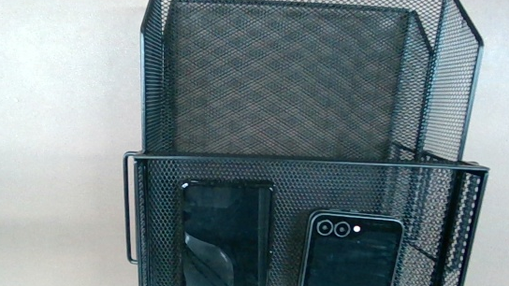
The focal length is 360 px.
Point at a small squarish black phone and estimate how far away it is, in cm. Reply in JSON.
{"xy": [349, 263], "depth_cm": 27.9}
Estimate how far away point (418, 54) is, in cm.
35.1
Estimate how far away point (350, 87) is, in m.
0.381
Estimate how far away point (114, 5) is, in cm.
36.1
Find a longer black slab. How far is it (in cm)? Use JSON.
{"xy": [225, 268], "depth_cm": 28.7}
